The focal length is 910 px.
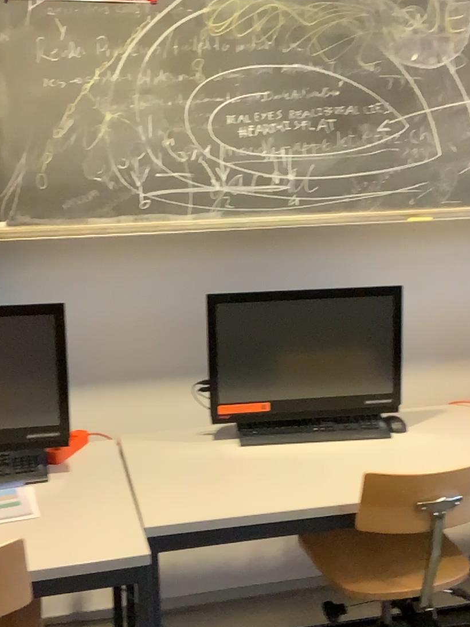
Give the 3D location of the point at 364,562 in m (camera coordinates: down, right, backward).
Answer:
(0.65, 0.34, -2.41)

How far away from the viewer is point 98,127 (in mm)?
2586

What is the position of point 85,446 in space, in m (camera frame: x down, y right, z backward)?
(0.38, -0.42, -2.62)

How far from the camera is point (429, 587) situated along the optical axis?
240 centimetres

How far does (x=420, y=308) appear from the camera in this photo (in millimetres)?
3168

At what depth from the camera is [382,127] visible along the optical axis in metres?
2.76

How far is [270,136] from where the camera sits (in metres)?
2.69

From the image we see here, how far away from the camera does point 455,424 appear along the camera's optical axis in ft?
9.03

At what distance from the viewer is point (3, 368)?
7.93ft

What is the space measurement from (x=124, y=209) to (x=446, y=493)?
1185 mm

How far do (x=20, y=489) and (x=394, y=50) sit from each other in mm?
1650

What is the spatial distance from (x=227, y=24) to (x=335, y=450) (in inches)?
48.9

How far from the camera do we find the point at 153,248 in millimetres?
2915

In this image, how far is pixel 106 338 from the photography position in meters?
2.95

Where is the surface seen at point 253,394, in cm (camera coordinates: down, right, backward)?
(24, 5, -269)

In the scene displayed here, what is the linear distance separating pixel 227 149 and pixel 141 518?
43.7 inches
